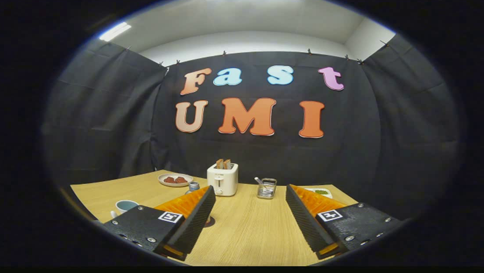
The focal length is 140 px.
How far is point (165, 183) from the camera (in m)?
0.653
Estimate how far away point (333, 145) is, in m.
0.801
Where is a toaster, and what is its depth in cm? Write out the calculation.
Location: (223, 179)
Edges: (207, 179), (238, 179)
Size in the image = 238 - 207 = 31 px
Real size ≈ 14.1 cm
Distance from the camera = focal length × real size / size in the image = 140 × 14.1 / 31 = 63.7 cm
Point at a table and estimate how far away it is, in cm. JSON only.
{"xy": [242, 233], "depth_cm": 34.5}
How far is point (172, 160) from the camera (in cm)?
101.8
